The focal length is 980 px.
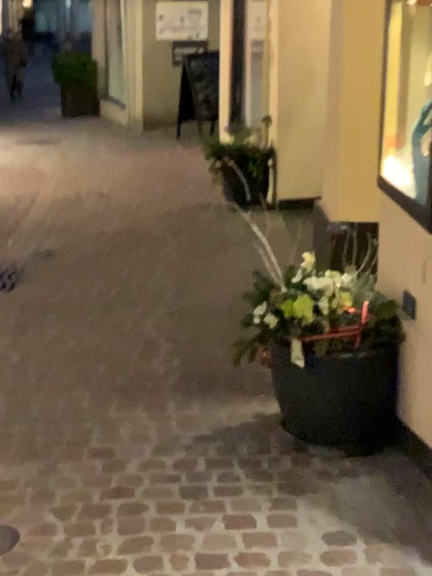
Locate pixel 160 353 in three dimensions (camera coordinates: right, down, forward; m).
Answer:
(-0.25, 0.29, 4.46)

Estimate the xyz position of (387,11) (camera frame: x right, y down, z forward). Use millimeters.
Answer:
(617, -987, 3457)

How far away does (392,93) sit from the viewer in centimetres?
357

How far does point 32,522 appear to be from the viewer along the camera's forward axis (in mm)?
2874

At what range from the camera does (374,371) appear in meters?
3.32

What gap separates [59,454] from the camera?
11.0ft

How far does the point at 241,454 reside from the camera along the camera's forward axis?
11.0 ft

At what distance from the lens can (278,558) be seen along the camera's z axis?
2.66 metres

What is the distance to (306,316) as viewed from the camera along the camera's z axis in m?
3.24

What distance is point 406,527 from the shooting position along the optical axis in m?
2.84

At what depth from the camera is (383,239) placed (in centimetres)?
363
